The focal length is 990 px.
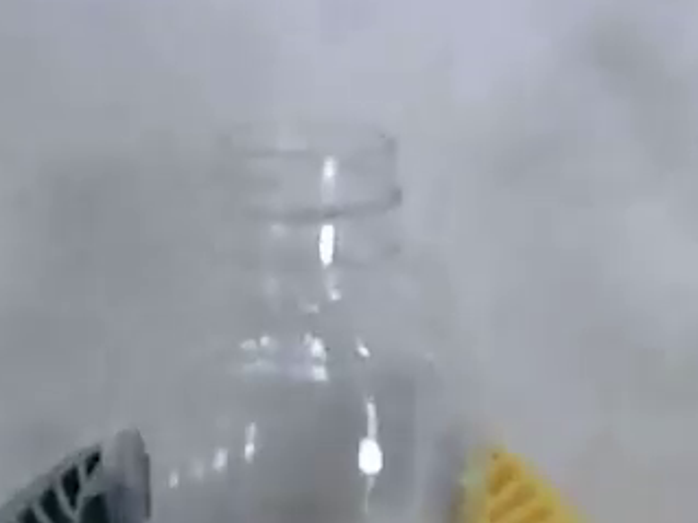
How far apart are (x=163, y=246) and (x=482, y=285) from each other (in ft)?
0.147

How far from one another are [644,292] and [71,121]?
0.082m

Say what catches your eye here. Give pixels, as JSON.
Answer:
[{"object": "clear bottle", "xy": [311, 335]}]

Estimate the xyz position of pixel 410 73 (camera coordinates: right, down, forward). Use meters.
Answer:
(0.008, -0.025, 0.134)

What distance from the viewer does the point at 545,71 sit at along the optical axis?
0.136m

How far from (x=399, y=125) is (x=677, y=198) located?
39 millimetres

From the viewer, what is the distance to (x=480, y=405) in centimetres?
14.3

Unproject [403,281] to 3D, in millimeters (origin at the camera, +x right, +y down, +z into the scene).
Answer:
(8, 3, 144)

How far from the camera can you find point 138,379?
0.453ft

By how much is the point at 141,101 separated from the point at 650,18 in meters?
0.068

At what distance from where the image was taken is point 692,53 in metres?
0.137

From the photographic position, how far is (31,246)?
0.132 metres

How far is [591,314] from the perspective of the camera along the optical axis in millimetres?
142

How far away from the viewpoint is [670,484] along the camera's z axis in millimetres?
147

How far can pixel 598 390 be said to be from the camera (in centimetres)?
14.4
